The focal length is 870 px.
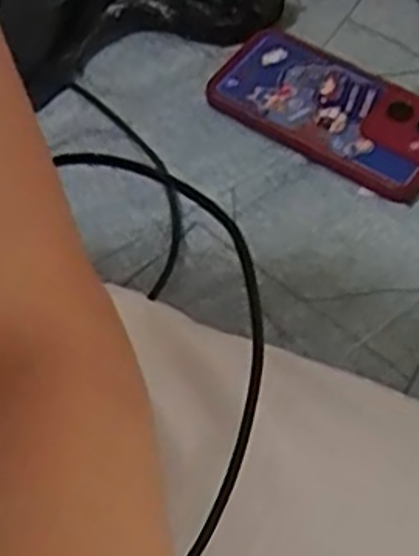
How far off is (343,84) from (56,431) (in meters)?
0.40

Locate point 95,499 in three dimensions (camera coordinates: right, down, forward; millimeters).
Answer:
(-37, 72, 280)

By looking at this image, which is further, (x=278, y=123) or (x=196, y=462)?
(x=278, y=123)

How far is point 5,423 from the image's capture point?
27.9 cm

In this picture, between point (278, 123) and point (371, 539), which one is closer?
point (371, 539)

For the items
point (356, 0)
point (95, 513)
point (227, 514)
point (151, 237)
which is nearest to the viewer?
point (95, 513)

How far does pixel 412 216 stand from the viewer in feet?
1.84

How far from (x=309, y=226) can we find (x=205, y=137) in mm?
99

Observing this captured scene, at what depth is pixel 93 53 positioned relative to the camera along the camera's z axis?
644 millimetres

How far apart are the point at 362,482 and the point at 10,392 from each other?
186mm

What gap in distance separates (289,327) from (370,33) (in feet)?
0.81

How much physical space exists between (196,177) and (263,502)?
0.880 feet

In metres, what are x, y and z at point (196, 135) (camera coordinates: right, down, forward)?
(-0.009, -0.095, 0.594)

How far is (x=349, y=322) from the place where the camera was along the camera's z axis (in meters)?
0.52

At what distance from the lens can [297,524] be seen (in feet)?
1.22

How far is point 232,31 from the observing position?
64.6cm

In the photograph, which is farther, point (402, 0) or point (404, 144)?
point (402, 0)

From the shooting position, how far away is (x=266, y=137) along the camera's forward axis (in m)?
0.59

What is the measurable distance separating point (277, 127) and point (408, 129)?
0.284 ft

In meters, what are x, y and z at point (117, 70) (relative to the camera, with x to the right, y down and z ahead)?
(-0.066, -0.148, 0.635)

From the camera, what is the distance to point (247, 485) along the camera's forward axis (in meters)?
0.37

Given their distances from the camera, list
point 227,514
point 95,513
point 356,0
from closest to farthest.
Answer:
point 95,513 → point 227,514 → point 356,0

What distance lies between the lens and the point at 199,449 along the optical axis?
38.5cm
